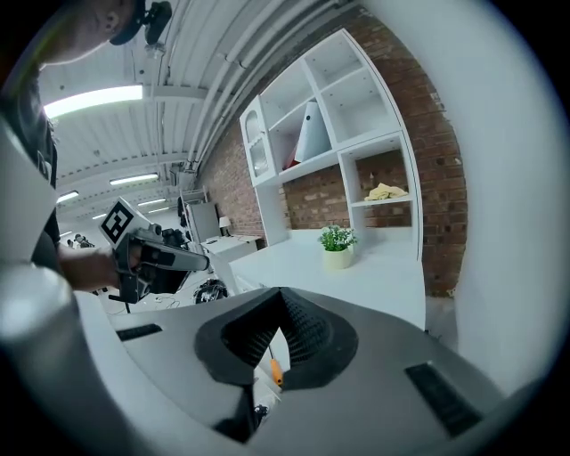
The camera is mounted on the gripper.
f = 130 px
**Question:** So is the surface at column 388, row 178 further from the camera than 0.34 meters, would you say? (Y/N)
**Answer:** Y.

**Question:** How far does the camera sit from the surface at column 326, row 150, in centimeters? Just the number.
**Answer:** 76.9

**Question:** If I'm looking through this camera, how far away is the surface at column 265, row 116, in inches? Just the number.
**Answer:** 31.4

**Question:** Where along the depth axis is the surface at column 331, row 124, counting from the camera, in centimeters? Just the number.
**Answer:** 51.9

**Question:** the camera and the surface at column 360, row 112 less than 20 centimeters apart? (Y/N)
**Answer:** N.

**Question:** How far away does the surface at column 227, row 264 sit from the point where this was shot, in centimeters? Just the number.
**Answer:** 142.3

